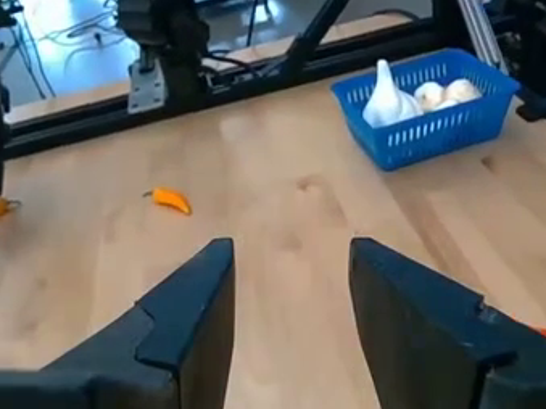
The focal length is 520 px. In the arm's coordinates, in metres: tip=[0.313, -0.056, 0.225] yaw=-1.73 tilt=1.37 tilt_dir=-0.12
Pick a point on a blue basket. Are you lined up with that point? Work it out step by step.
Blue basket: pixel (461, 126)
Spot straight below the gripper: below the image
Offset right in the image ≈ 0.157 m
Offset up in the image ≈ 0.364 m
Image right, in the arm's axes = (cos(yaw), sin(yaw)) = (cos(-1.73), sin(-1.73)) = (-0.159, -0.987)
Image up, in the arm's axes = (-sin(yaw), cos(yaw)) = (0.987, -0.159)
Move = offset right * image right + offset up * image up = 0.157 * (-0.159, -0.987) + 0.364 * (0.987, -0.159) = (0.334, -0.213) m
New position = tip + move = (0.313, -0.056) + (0.334, -0.213) = (0.647, -0.269) m
Length of the move = sqrt(0.334^2 + (-0.213)^2) = 0.396 m
Lined up (within 0.02 m)? 0.396 >= 0.02, so no
